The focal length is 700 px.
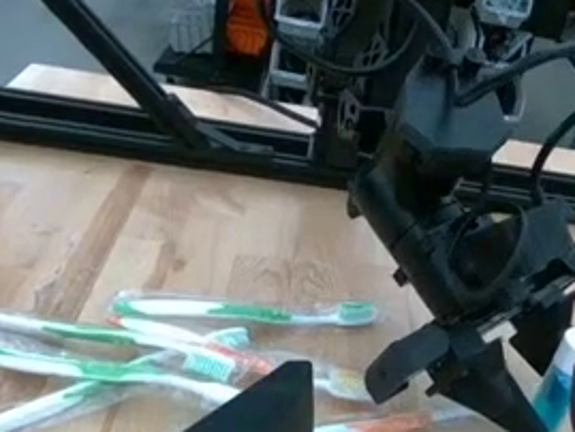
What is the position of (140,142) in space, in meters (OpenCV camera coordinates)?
(-0.134, -0.067, 0.671)

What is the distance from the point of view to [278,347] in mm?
476

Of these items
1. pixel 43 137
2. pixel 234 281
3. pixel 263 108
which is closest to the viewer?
pixel 234 281

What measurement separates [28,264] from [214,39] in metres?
2.28

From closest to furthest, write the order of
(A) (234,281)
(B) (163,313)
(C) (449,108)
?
(C) (449,108) → (B) (163,313) → (A) (234,281)

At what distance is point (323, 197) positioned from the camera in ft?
2.16

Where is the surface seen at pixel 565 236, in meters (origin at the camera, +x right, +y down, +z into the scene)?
(0.160, 0.011, 0.379)

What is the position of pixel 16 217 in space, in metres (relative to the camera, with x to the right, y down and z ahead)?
(-0.212, 0.002, 0.578)

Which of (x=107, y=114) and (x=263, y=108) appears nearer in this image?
(x=107, y=114)

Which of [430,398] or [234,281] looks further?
[234,281]

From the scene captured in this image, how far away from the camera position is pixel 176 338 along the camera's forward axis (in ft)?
1.54

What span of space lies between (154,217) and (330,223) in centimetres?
15.0

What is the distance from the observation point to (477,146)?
0.36 metres

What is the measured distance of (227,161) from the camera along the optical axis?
670 mm

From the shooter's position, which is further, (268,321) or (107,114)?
(107,114)

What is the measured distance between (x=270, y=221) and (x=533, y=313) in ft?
0.88

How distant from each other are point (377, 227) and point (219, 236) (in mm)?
194

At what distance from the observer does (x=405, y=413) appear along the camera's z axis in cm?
43.1

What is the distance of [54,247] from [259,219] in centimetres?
16.7

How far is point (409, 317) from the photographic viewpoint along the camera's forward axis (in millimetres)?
520

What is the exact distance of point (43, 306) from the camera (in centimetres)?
49.0

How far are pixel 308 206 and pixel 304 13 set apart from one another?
1679 millimetres

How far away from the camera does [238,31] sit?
2675 millimetres
